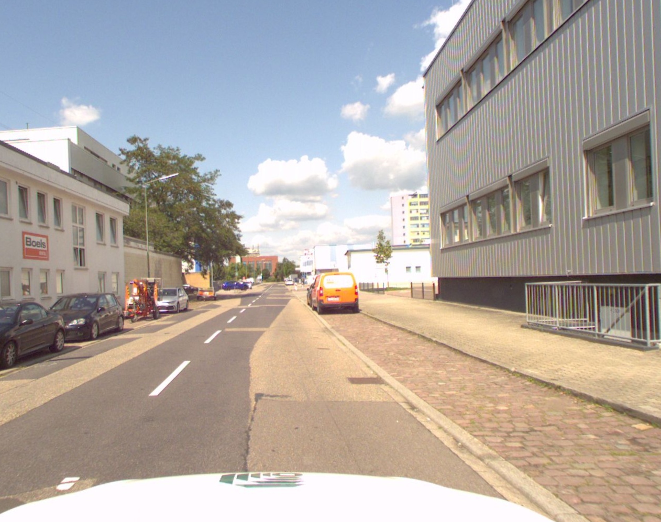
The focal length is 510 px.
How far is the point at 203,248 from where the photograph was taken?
4377cm

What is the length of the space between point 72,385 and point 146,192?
40836 millimetres

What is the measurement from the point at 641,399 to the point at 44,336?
11.3m

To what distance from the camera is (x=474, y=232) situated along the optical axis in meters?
20.3

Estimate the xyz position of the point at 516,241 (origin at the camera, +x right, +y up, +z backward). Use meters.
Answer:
(5.48, 0.55, -16.61)

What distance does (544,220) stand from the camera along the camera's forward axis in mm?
15282

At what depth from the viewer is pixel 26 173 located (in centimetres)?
1708

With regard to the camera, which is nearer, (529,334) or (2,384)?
(2,384)

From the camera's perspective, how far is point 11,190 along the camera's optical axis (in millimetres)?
17375

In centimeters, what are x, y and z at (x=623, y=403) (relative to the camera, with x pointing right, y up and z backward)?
(316, -157, -614)

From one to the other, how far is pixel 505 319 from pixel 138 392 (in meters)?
11.2

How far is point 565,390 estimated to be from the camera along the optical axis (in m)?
7.01

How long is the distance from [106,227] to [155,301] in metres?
5.38

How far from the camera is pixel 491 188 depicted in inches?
722

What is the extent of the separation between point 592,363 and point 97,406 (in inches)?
291

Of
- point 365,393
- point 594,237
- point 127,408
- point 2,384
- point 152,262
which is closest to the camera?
point 127,408

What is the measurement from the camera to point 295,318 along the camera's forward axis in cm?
2095

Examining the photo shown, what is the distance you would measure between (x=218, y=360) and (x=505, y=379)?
17.3ft

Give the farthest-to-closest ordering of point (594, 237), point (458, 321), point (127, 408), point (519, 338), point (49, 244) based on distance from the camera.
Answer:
point (49, 244)
point (458, 321)
point (594, 237)
point (519, 338)
point (127, 408)

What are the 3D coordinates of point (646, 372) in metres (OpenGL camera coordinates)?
(4.18, -1.51, -7.58)

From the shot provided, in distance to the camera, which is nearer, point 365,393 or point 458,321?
point 365,393

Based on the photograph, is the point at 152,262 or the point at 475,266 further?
the point at 152,262

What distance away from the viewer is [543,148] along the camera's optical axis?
14945 mm
